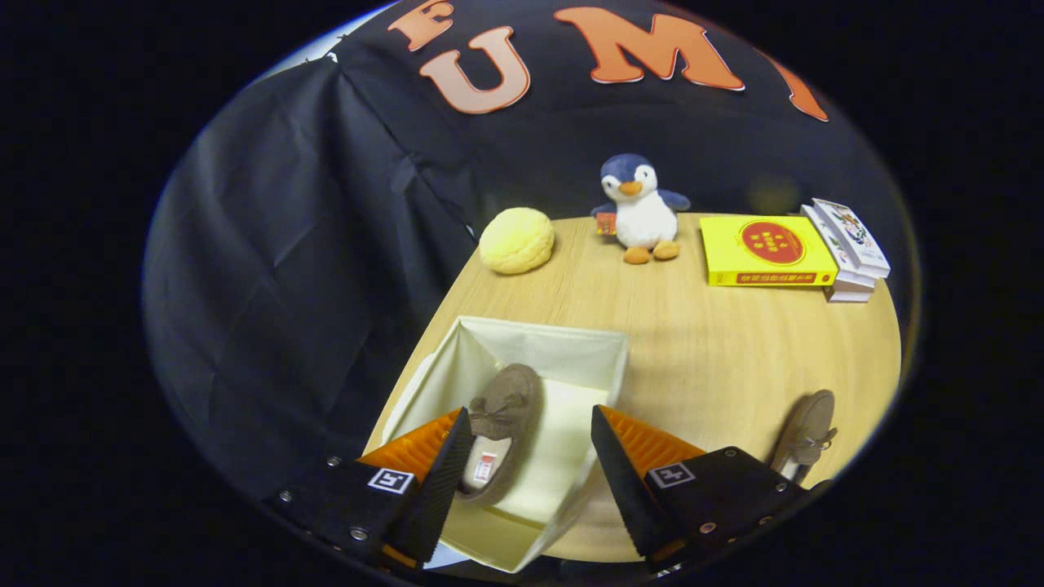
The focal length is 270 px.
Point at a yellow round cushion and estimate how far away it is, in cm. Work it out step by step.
Position in the image: (516, 239)
Endpoints: (479, 241), (554, 241)
Apparent size = 554 - 479 = 75 px
True size ~ 14.9 cm
Depth = focal length * true size / apparent size = 270 * 14.9 / 75 = 53.6 cm
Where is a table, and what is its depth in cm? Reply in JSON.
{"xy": [693, 342], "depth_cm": 33.5}
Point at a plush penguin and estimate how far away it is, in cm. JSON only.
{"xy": [640, 208], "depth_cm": 41.2}
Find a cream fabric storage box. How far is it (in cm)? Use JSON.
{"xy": [563, 346], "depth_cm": 25.8}
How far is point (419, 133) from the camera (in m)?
0.649
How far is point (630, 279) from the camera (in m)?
0.457
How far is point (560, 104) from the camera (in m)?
0.459
